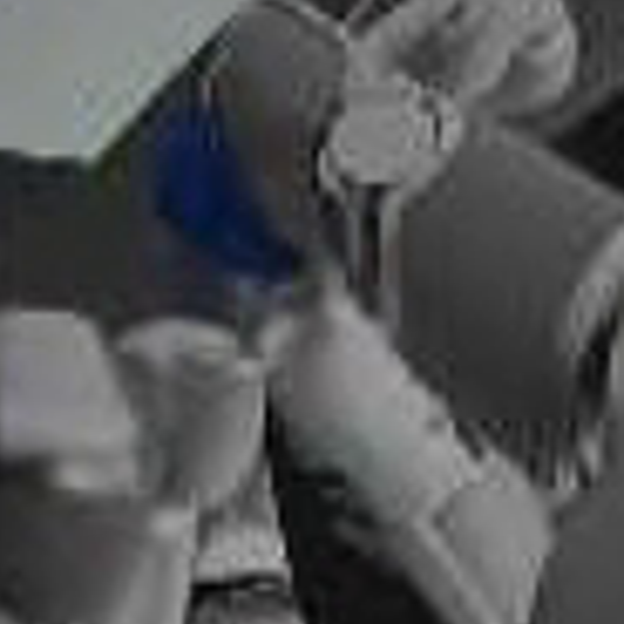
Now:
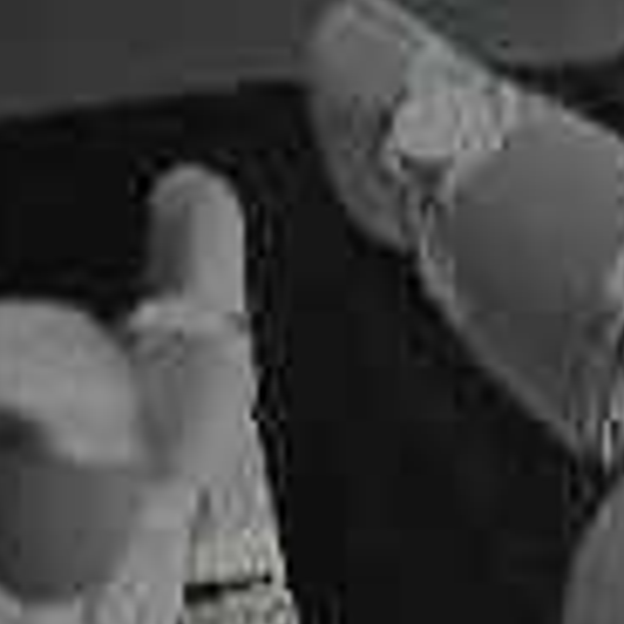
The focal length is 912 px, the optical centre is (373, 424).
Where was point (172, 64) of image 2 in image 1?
out of view
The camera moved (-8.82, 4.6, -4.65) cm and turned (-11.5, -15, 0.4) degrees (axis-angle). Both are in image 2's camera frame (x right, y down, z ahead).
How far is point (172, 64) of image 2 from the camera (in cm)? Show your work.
Match in image 1: out of view, so can't triangulate
Estimated depth ≈ 41.6 cm
